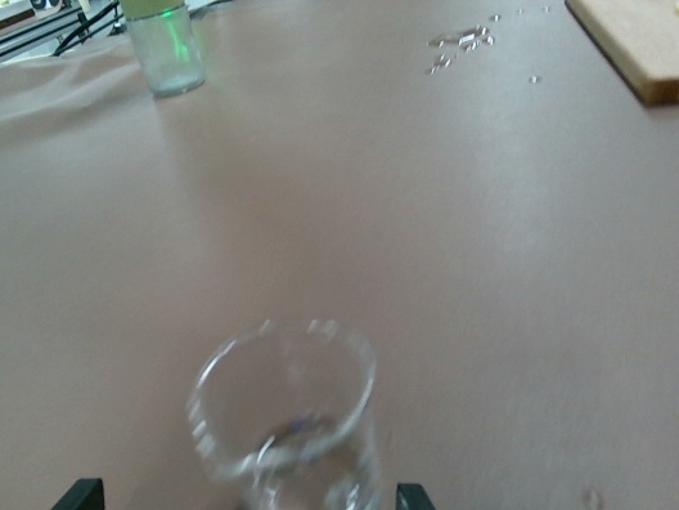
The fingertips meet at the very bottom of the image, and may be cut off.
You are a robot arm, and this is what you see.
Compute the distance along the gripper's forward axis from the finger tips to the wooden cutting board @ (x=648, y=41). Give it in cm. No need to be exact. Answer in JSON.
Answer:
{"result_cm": 24}
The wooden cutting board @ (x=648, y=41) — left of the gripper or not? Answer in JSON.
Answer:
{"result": false}
